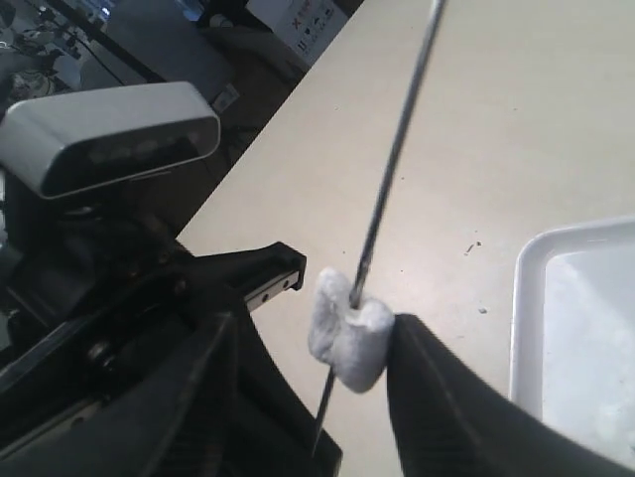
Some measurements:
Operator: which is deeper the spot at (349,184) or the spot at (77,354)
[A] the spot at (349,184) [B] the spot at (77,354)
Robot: A
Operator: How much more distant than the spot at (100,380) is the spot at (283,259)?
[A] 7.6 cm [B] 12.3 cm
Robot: A
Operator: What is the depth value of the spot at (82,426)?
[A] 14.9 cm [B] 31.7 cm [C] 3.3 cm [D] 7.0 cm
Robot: D
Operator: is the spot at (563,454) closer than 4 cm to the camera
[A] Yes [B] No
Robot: B
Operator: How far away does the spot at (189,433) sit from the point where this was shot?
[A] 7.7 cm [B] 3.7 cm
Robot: A
